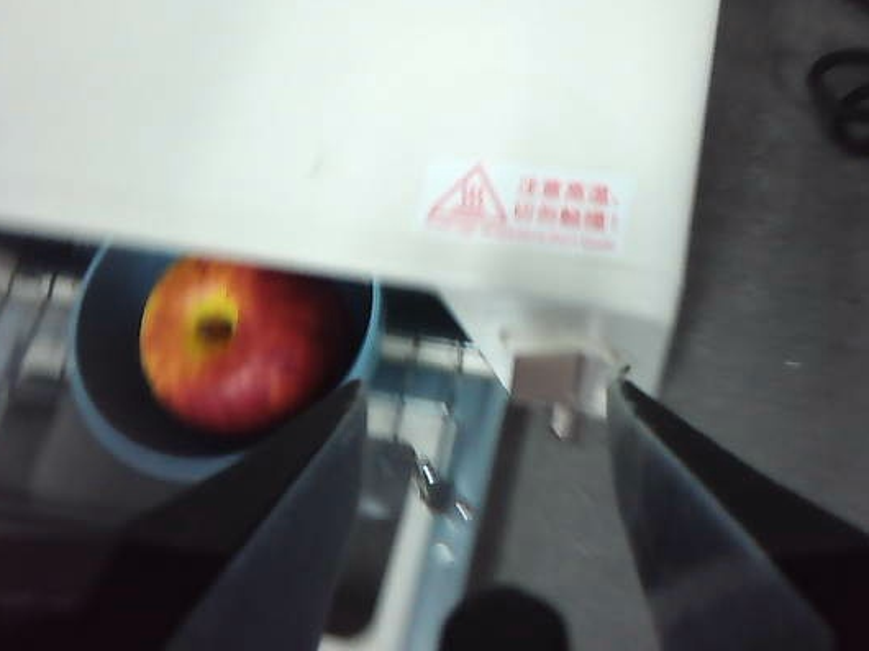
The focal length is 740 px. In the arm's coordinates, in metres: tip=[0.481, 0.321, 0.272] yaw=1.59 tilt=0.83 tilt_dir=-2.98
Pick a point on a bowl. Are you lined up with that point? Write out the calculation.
Bowl: pixel (120, 422)
Spot straight below the gripper: (562, 533)
Error right in the picture ≈ -0.147 m
Error up in the picture ≈ 0.024 m
Picture right, in the arm's axes = (cos(yaw), sin(yaw)) = (cos(1.59), sin(1.59)) = (-0.019, 1.000)
Picture up, in the arm's axes = (-sin(yaw), cos(yaw)) = (-1.000, -0.019)
Move = error right · picture right + error up · picture up = -0.147 · (-0.019, 1.000) + 0.024 · (-1.000, -0.019) = (-0.021, -0.147) m
Target = tip + move = (0.481, 0.321) + (-0.021, -0.147) = (0.460, 0.174) m
Length of the move = √((-0.021)² + (-0.147)²) = 0.148 m
Lined up (within 0.02 m)? 0.148 ≥ 0.02, so no
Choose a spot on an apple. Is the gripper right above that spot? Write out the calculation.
Apple: pixel (238, 340)
Spot straight below the gripper: (562, 533)
Error right in the picture ≈ -0.103 m
Error up in the picture ≈ 0.049 m
Picture right, in the arm's axes = (cos(yaw), sin(yaw)) = (cos(1.59), sin(1.59)) = (-0.019, 1.000)
Picture up, in the arm's axes = (-sin(yaw), cos(yaw)) = (-1.000, -0.019)
Move = error right · picture right + error up · picture up = -0.103 · (-0.019, 1.000) + 0.049 · (-1.000, -0.019) = (-0.047, -0.104) m
Target = tip + move = (0.481, 0.321) + (-0.047, -0.104) = (0.434, 0.217) m
Length of the move = √((-0.047)² + (-0.104)²) = 0.114 m
Lined up (within 0.02 m)? 0.114 ≥ 0.02, so no
